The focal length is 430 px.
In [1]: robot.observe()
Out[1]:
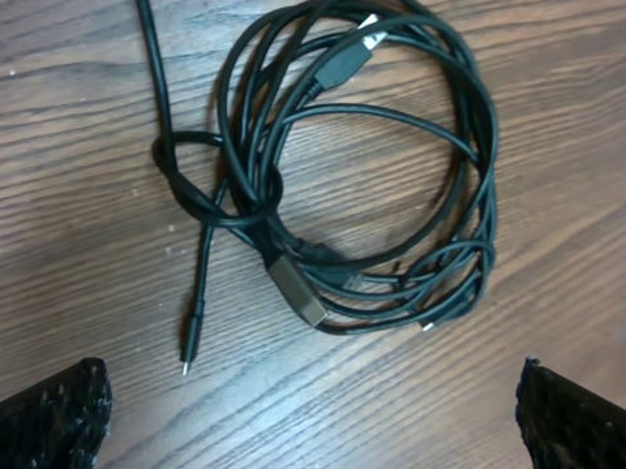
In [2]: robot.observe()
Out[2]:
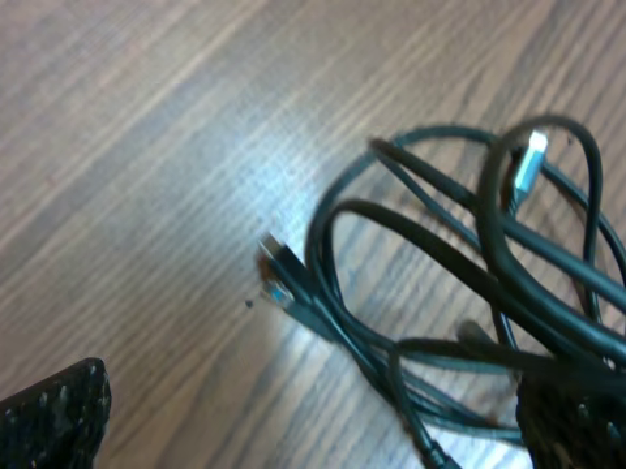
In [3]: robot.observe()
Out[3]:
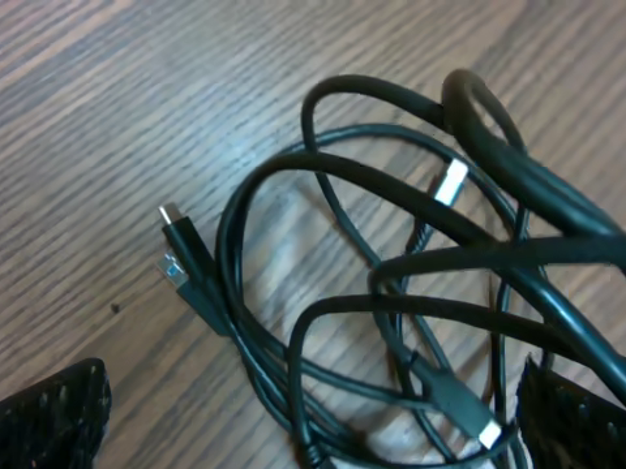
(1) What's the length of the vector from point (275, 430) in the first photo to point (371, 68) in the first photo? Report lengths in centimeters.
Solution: 20.1 centimetres
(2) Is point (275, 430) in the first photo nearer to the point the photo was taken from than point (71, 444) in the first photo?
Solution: no
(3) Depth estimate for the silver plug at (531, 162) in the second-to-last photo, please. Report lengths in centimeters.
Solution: 19.7 centimetres
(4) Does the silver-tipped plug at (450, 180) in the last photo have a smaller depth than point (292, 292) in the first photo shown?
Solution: no
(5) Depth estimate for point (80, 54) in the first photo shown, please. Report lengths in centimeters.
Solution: 17.6 centimetres
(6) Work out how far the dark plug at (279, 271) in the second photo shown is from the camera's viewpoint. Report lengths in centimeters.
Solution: 18.2 centimetres
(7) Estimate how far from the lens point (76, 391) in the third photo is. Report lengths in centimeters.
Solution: 8.2 centimetres
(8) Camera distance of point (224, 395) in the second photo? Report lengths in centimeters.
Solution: 17.5 centimetres
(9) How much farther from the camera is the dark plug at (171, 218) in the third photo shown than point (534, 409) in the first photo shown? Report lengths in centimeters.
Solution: 7.9 centimetres
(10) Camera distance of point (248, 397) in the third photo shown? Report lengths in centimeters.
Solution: 17.1 centimetres
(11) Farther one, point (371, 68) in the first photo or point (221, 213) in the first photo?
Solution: point (371, 68) in the first photo
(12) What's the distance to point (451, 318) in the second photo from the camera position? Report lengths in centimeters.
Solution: 19.0 centimetres
